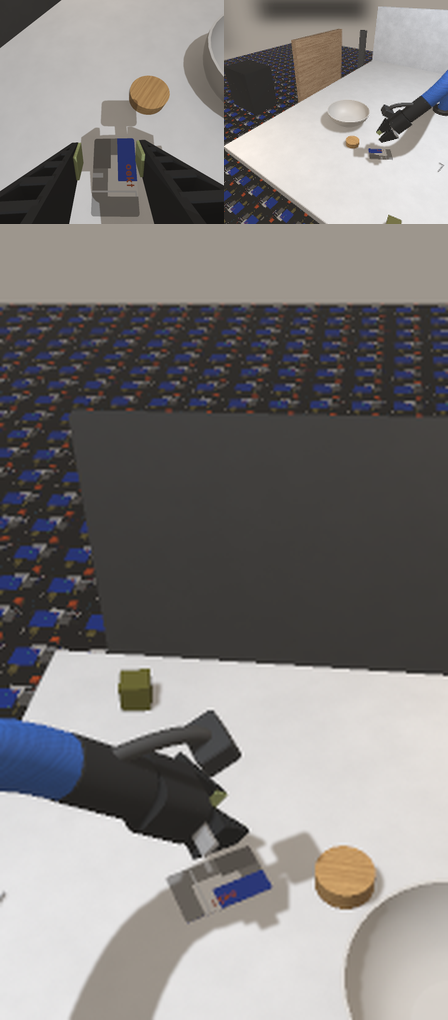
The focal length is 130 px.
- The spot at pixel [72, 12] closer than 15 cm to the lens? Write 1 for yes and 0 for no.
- 0
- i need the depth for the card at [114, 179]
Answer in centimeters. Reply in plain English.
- The card at [114, 179] has a depth from the camera of 15.5 cm.
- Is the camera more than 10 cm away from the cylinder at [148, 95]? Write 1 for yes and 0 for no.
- 1
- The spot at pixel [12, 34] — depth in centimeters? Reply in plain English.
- From the lens, the spot at pixel [12, 34] is about 43.9 cm away.
